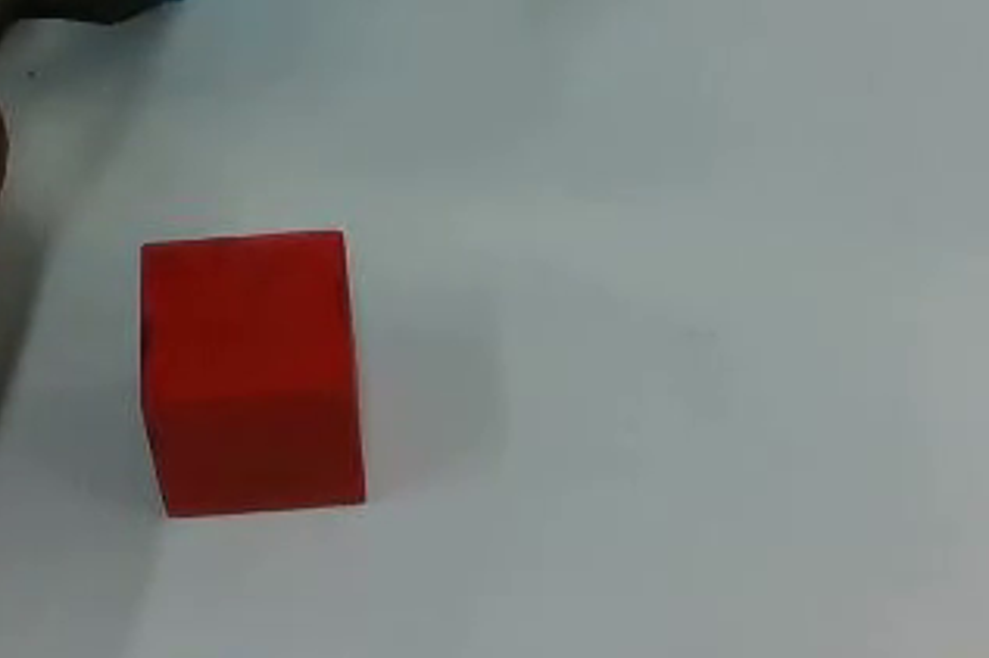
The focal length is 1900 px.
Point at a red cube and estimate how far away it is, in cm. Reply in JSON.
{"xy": [248, 316], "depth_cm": 44.3}
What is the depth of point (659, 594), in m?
0.45
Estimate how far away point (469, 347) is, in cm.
49.7
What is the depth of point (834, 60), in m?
0.56
